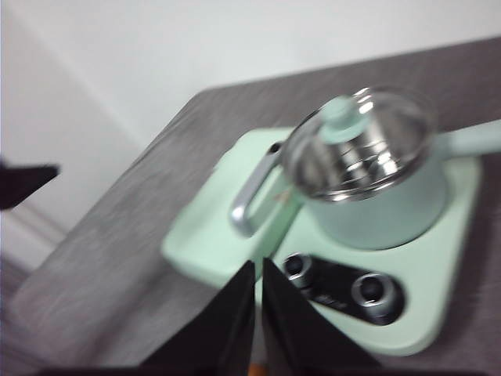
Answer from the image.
Align with the steamer seen at (380,204): left or right? -> Right
How far in front of the tool tip does the steamer seen at (380,204) sit along the approach axis, ignoring sideways offset, in mm? -> 185 mm
